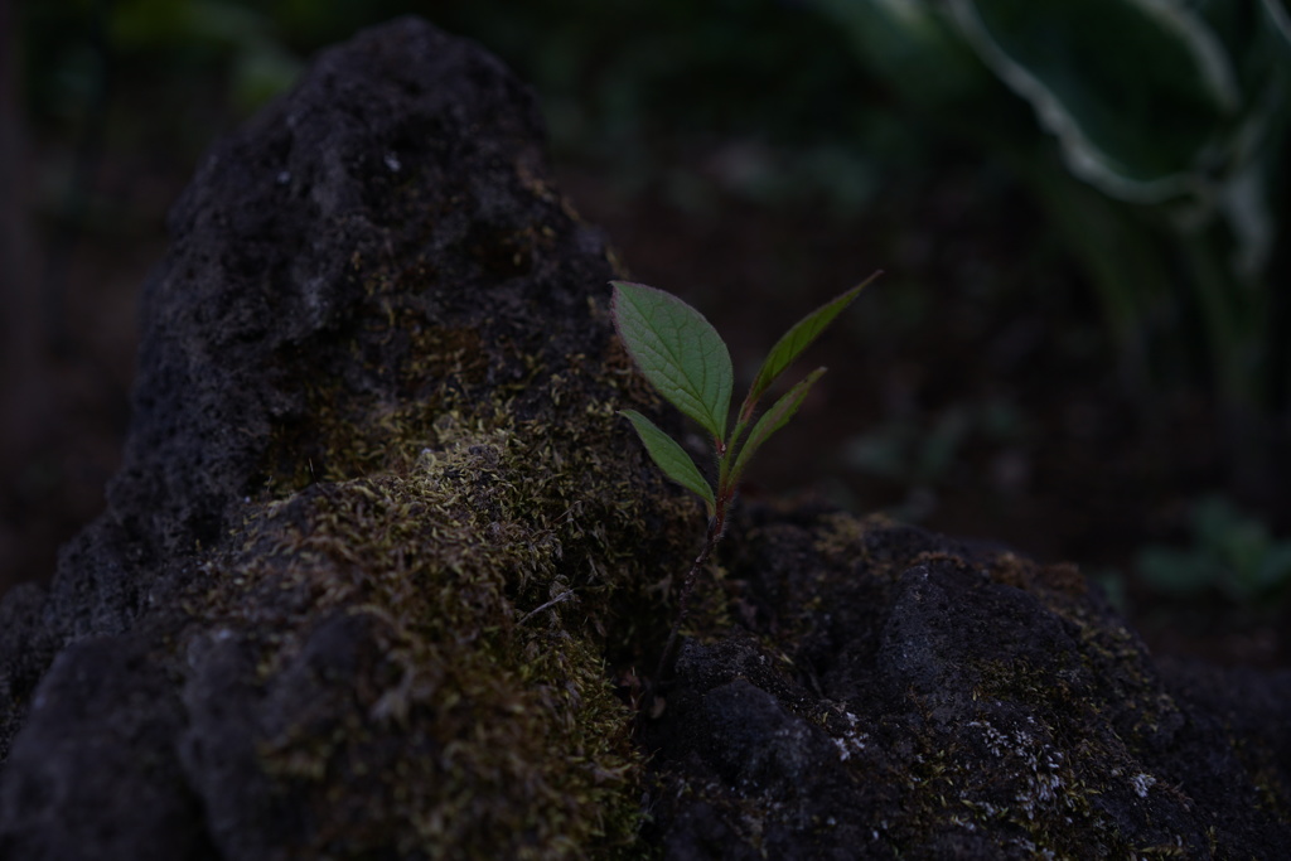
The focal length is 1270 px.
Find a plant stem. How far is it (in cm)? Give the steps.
Location: (690, 586)
Edges: (653, 690), (723, 498)
Size in the image = √((723 − 653)² + (690 − 498)²) = 204 px
Real size ≈ 4.3 cm
Depth = focal length × real size ÷ size in the image = 1270 × 4.3 ÷ 204 = 26.8 cm
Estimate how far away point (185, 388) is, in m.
0.310
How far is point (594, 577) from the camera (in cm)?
28.2
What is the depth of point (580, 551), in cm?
28.4
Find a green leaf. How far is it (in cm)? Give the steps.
Location: (677, 353)
Edges: (622, 281), (724, 436)
Size in the image = √((724 − 622)² + (436 − 281)²) = 186 px
Real size ≈ 3.8 cm
Depth = focal length × real size ÷ size in the image = 1270 × 3.8 ÷ 186 = 25.9 cm
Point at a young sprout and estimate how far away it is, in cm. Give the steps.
Location: (707, 400)
Edges: (657, 683), (707, 323)
Size in the image = √((707 − 657)² + (683 − 323)²) = 363 px
Real size ≈ 7.5 cm
Depth = focal length × real size ÷ size in the image = 1270 × 7.5 ÷ 363 = 26.2 cm
